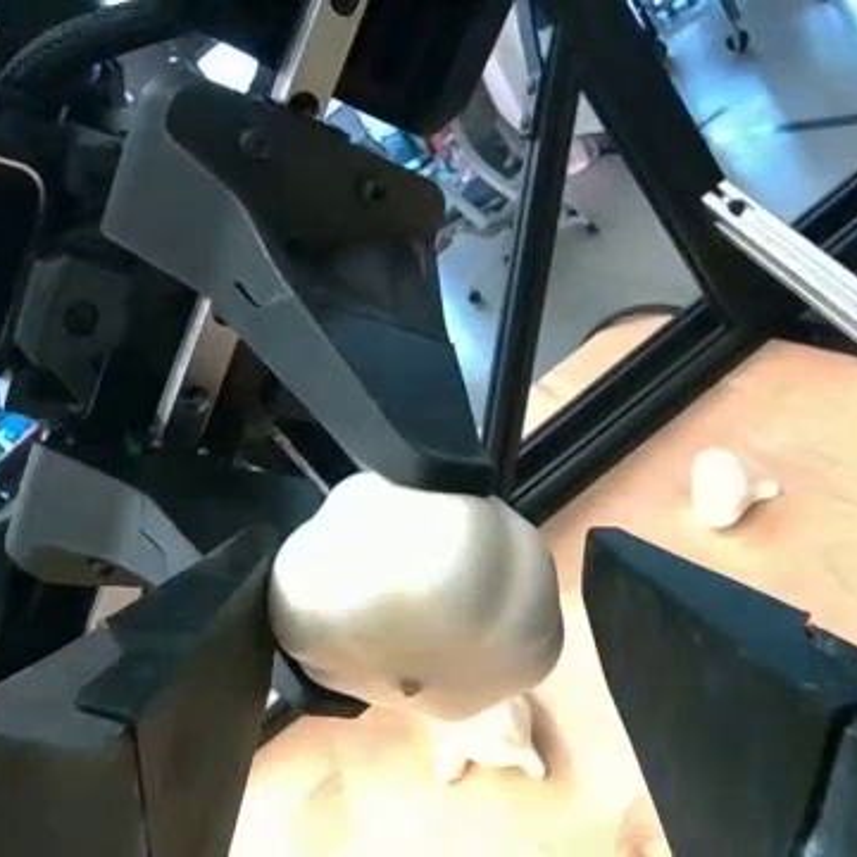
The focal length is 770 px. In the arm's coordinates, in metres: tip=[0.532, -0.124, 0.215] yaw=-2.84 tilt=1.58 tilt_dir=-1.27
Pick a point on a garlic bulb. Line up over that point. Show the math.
Garlic bulb: pixel (415, 589)
Spot straight below the gripper: (444, 570)
Offset right in the image ~ 0.001 m
Offset up in the image ~ -0.022 m
Image right, in the arm's axes = (cos(yaw), sin(yaw)) = (cos(-2.84), sin(-2.84)) = (-0.955, -0.297)
Image up, in the arm's axes = (-sin(yaw), cos(yaw)) = (0.297, -0.955)
Move = offset right * image right + offset up * image up = 0.001 * (-0.955, -0.297) + (-0.022) * (0.297, -0.955) = (-0.007, 0.021) m
Target = tip + move = (0.532, -0.124) + (-0.007, 0.021) = (0.525, -0.103) m
Length of the move = sqrt((-0.007)**2 + 0.021**2) = 0.022 m
Lined up to begin with (within 0.02 m)? 0.022 >= 0.02, so no
